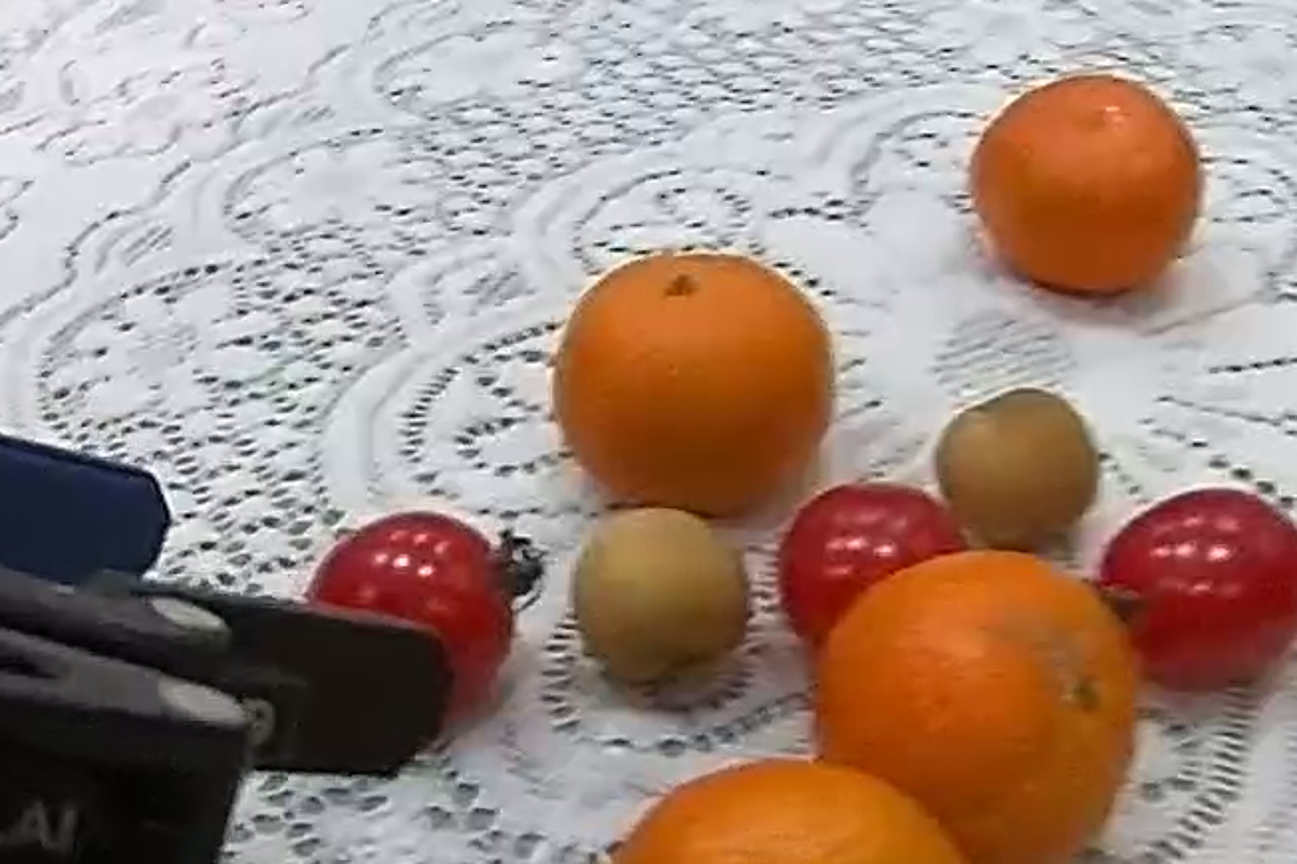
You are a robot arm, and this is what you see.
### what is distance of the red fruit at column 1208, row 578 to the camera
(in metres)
0.214

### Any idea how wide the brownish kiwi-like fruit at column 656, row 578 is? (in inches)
1.0

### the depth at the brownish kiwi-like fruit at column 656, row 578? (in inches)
8.5

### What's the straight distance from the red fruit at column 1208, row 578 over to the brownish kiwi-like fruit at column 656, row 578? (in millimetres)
81

